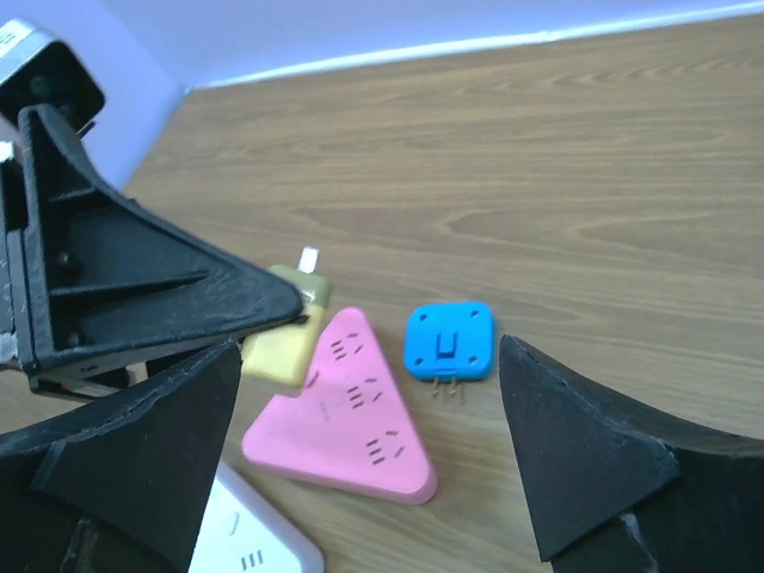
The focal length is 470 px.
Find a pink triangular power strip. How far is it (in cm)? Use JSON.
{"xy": [346, 435], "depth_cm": 31.2}
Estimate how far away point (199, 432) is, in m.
0.117
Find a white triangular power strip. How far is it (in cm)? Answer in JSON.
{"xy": [245, 536], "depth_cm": 30.5}
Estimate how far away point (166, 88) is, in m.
0.806
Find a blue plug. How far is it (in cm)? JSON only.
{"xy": [449, 334], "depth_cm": 34.2}
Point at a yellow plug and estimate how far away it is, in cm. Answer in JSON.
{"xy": [277, 355], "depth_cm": 17.1}
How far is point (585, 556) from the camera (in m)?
0.087
